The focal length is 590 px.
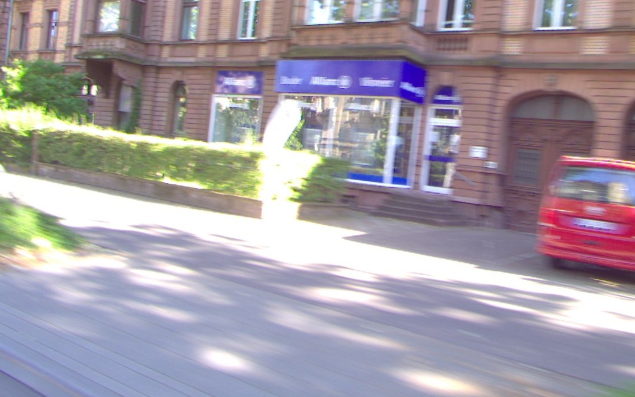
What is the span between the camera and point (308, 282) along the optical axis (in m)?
7.35

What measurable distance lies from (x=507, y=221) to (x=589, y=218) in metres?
8.00

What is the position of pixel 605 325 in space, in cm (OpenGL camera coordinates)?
(318, -136, -615)

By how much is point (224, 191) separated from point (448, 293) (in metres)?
8.49

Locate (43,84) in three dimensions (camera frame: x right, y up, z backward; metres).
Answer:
(-9.91, 4.06, -24.03)

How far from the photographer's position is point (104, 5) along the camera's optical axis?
91.1 ft

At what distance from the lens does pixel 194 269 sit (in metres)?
7.68

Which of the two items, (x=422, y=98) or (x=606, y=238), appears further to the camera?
(x=422, y=98)

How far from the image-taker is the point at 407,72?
55.6 feet

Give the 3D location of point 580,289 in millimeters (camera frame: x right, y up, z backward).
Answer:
(3837, -1291, -8174)

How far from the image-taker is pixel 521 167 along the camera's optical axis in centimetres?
1668

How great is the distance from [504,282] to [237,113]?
17.8 m

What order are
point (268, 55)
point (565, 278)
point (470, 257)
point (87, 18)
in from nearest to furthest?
1. point (565, 278)
2. point (470, 257)
3. point (268, 55)
4. point (87, 18)

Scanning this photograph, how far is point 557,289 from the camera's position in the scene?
814 centimetres

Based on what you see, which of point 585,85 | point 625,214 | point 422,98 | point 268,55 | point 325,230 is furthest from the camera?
point 268,55

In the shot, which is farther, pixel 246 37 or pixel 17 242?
pixel 246 37

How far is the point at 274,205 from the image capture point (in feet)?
45.2

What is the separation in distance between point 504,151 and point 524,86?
6.47ft

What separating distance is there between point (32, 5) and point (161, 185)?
22959 mm

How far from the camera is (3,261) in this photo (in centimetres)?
714

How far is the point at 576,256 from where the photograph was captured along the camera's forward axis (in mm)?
8989

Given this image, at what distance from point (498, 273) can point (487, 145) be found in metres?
8.09

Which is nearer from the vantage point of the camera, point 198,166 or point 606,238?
point 606,238
